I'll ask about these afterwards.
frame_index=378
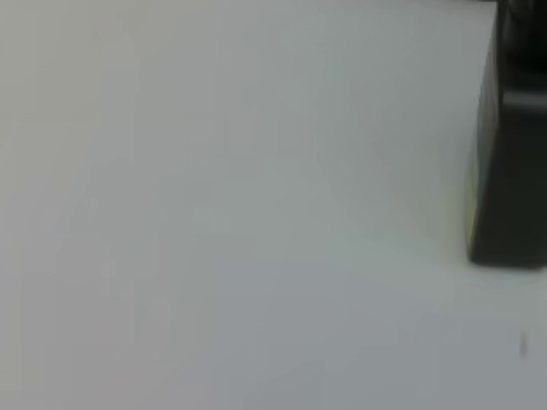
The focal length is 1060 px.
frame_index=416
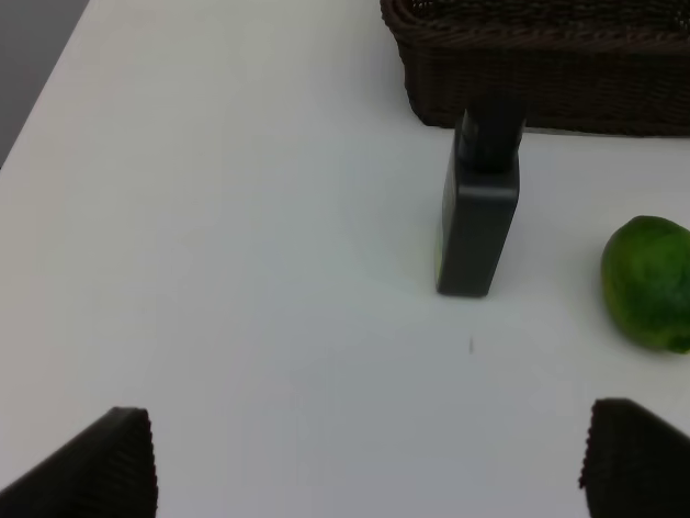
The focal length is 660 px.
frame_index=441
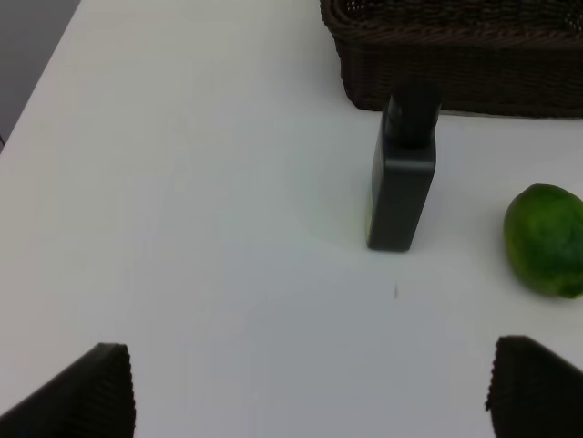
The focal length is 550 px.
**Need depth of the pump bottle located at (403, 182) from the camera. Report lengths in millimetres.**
Along the camera's viewing axis, the pump bottle located at (403, 182) is 357 mm out.

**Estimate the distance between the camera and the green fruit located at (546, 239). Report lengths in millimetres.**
The estimated depth of the green fruit located at (546, 239) from the camera is 381 mm.

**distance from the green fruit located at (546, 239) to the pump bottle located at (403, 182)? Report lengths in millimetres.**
The distance of the green fruit located at (546, 239) from the pump bottle located at (403, 182) is about 111 mm.

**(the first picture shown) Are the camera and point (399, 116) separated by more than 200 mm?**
Yes.

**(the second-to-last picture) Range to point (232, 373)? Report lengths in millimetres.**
The camera is separated from point (232, 373) by 398 mm.

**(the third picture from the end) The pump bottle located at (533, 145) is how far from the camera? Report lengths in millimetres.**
Relative to the camera, the pump bottle located at (533, 145) sits at a depth of 356 mm.

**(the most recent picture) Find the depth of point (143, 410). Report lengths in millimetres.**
The distance from the camera to point (143, 410) comes out to 359 mm.

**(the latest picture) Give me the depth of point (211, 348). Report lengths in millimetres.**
Point (211, 348) is at a depth of 384 mm.

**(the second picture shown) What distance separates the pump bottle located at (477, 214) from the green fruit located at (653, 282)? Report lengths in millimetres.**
The distance separating the pump bottle located at (477, 214) and the green fruit located at (653, 282) is roughly 112 mm.

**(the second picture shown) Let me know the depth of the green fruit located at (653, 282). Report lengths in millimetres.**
The green fruit located at (653, 282) appears at a camera distance of 379 mm.

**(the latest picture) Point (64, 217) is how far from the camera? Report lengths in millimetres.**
Point (64, 217) has a depth from the camera of 443 mm.

